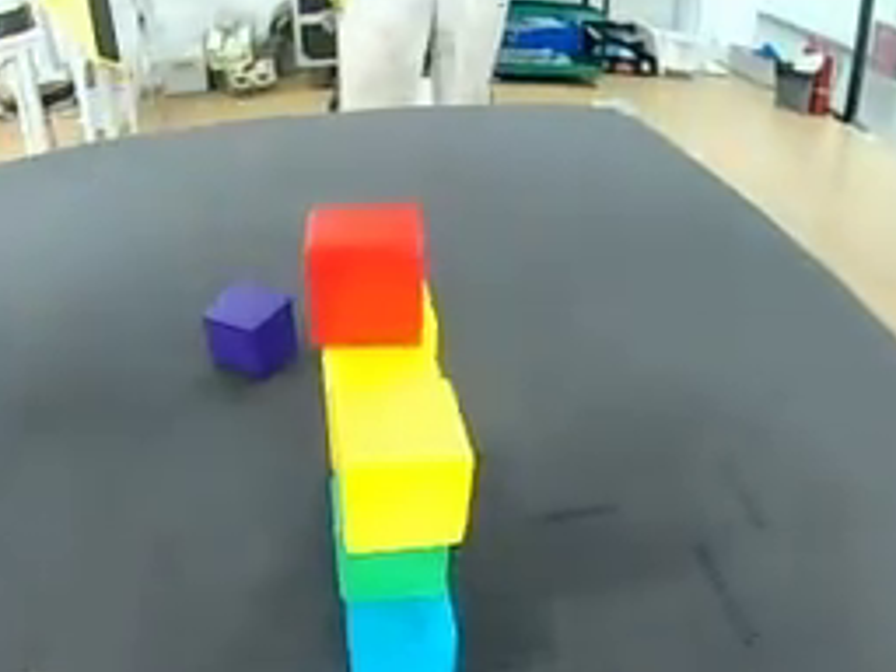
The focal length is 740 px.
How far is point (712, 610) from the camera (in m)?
0.232
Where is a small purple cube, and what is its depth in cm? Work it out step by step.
Position in the image: (250, 320)
Edges: (250, 285), (250, 376)
Size in the image = 376 - 285 = 91 px
Physical size ~ 4.4 cm
Depth = focal length * physical size / size in the image = 740 * 4.4 / 91 = 35.8 cm
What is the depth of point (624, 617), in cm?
23.4
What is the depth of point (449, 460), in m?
0.167
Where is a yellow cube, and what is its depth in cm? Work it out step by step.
Position in the image: (397, 432)
Edges: (395, 383), (412, 546)
Size in the image = sqrt((412 - 395)**2 + (546 - 383)**2) = 164 px
Physical size ~ 4.0 cm
Depth = focal length * physical size / size in the image = 740 * 4.0 / 164 = 18.0 cm
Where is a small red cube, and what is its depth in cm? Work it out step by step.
Position in the image: (369, 250)
Edges: (309, 274), (425, 274)
Size in the image = 425 - 309 = 116 px
Physical size ~ 2.9 cm
Depth = focal length * physical size / size in the image = 740 * 2.9 / 116 = 18.5 cm
